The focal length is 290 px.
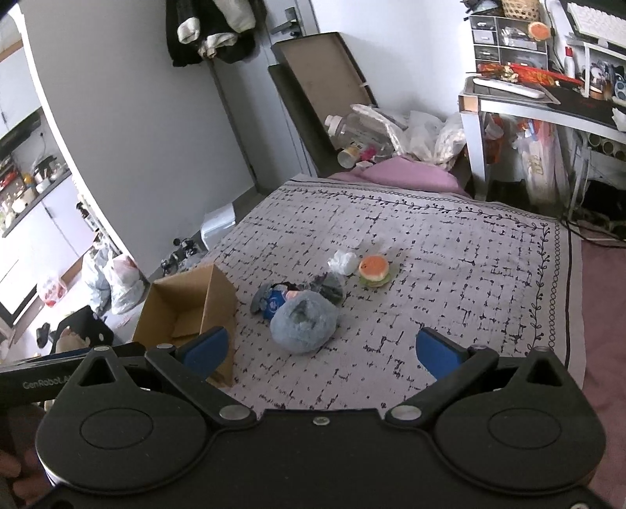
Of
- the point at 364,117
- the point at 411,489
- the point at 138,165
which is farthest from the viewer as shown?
the point at 138,165

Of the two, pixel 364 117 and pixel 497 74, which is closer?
pixel 497 74

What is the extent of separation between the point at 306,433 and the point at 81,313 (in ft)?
5.134

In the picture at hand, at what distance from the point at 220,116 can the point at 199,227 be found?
67.1 cm

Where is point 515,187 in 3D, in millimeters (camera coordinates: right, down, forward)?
(681, -246, 843)

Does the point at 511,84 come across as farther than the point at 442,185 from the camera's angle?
No

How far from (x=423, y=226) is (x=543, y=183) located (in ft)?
1.653

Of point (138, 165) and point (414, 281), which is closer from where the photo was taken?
point (414, 281)

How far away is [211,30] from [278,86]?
0.584 metres

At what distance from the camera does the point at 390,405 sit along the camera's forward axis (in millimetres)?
318

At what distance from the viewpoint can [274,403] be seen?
0.362 metres

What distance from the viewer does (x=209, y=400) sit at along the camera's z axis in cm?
5.8

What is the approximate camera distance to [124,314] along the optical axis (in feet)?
4.349

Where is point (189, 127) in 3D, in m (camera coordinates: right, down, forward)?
(-0.726, -0.717, 1.381)

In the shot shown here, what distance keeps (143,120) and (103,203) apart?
456 mm

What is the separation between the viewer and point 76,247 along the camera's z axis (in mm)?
1866

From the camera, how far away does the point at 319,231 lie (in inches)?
24.52

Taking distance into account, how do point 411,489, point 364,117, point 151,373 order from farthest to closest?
point 364,117
point 151,373
point 411,489

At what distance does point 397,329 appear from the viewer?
1.284ft

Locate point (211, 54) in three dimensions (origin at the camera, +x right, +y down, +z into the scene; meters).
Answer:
(-0.525, -0.965, 1.072)

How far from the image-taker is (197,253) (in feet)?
4.613

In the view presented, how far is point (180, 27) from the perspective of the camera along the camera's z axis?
0.844 meters

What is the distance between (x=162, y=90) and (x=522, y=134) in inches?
62.57
